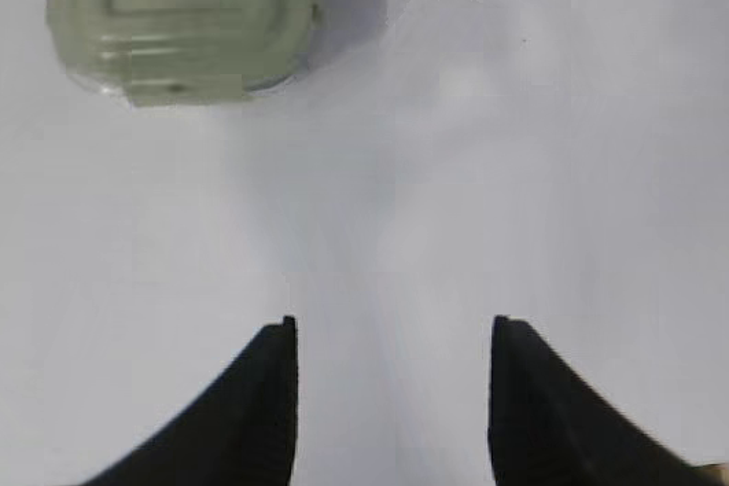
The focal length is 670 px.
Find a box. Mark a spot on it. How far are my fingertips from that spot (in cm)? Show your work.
Where the fingertips would meet: at (391, 366), depth ≈ 12.1 cm
Box: at (184, 2), depth ≈ 25.7 cm
Ahead = object depth − fingertip depth = 25.7 − 12.1 = 13.6 cm
Right of the fingertips ≈ -8.0 cm
Down from the fingertips ≈ -11.0 cm
Distance = √(ahead² + right² + down²) = √(13.6² + (-8.0)² + (-11.0)²) = 19.2 cm
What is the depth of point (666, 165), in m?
0.316
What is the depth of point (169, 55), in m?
0.257
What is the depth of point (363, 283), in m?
0.305
